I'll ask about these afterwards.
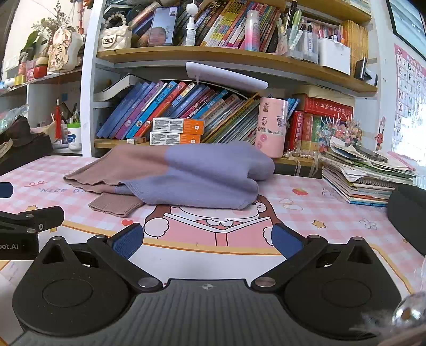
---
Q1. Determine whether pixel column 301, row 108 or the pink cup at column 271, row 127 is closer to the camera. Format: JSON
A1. {"result": "pink cup at column 271, row 127"}

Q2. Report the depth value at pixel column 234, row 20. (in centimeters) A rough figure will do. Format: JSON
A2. {"result_cm": 46}

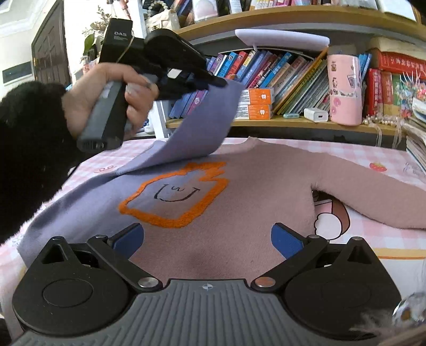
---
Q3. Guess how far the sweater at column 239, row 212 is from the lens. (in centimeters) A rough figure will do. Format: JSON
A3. {"result_cm": 22}

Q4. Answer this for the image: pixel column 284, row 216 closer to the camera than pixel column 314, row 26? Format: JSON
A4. {"result": true}

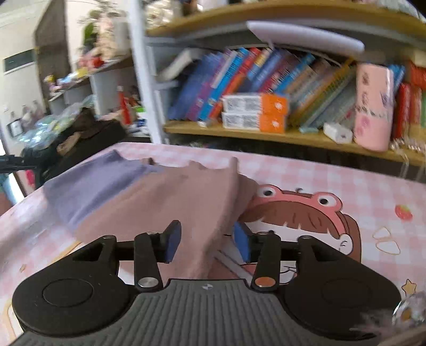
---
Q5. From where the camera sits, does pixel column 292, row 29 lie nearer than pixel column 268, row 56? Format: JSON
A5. {"result": true}

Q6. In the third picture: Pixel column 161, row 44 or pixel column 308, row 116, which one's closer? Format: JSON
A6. {"result": "pixel column 308, row 116"}

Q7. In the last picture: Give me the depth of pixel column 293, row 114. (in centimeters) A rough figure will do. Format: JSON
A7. {"result_cm": 40}

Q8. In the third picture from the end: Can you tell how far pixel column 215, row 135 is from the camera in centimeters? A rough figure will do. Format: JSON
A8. {"result_cm": 58}

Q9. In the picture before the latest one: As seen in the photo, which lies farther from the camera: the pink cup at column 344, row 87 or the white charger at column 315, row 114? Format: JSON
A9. {"result": "white charger"}

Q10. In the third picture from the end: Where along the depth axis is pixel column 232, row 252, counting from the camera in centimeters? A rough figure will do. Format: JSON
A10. {"result_cm": 22}

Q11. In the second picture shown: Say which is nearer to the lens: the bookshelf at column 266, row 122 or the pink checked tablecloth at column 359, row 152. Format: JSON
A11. {"result": "pink checked tablecloth"}

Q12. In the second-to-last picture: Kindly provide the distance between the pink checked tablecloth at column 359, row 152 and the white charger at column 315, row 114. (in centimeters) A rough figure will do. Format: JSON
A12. {"result_cm": 13}

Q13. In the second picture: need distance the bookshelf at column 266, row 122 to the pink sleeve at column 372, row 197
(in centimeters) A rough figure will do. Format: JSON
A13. {"result_cm": 33}

